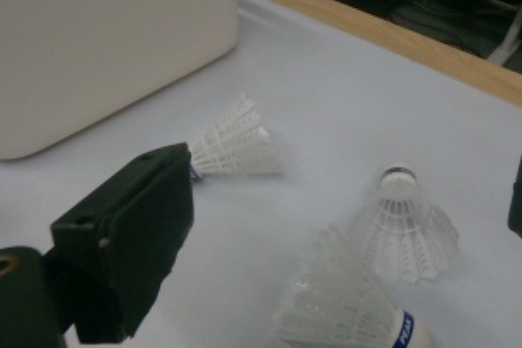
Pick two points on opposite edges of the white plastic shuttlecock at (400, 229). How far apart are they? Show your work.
True size ≈ 6.0 cm
Edges: (373, 201), (440, 269)
Apparent size = √((440 − 373)² + (269 − 201)²) = 95 px
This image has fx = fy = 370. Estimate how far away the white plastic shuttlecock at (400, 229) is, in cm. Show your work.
Distance = focal length × true size ÷ apparent size = 370 × 6.0 ÷ 95 = 23.4 cm
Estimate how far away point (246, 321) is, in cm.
20.9
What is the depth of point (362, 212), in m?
0.26
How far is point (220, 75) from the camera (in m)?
0.36
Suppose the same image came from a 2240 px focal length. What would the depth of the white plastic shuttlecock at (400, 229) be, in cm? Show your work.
Distance = focal length × true size ÷ apparent size = 2240 × 6.0 ÷ 95 = 141.5 cm
